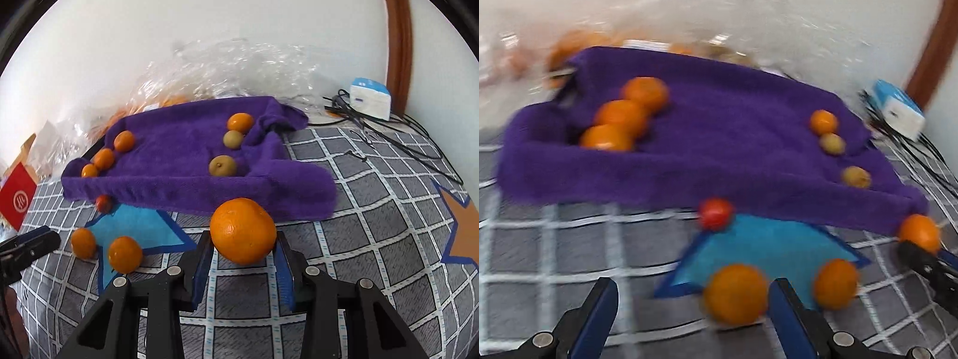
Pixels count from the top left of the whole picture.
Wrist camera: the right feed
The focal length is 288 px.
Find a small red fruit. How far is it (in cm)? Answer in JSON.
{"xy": [717, 213], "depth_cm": 17.8}
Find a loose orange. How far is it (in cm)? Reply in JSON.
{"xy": [735, 294], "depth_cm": 13.7}
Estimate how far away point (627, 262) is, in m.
0.160
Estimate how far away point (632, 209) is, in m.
0.186
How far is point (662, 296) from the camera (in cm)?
15.1
